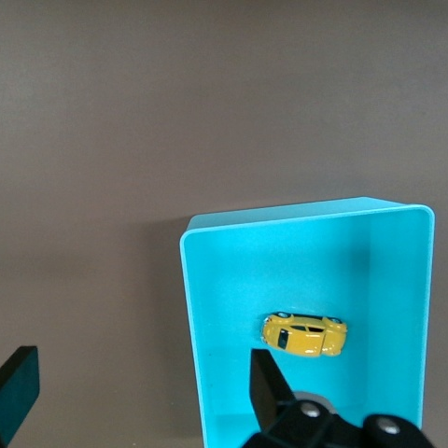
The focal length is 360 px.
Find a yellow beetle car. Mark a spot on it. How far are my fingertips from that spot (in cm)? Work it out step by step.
Where the fingertips would meet: pixel (147, 356), depth ≈ 16.4 cm
Yellow beetle car: pixel (302, 335), depth ≈ 44.6 cm
Ahead = object depth - fingertip depth = 44.6 - 16.4 = 28.2 cm
Right of the fingertips ≈ 17.4 cm
Down from the fingertips ≈ 7.7 cm
Distance = √(ahead² + right² + down²) = √(28.2² + 17.4² + 7.7²) = 34.0 cm
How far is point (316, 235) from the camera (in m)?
0.446
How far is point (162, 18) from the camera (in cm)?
39.3
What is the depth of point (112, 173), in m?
0.437
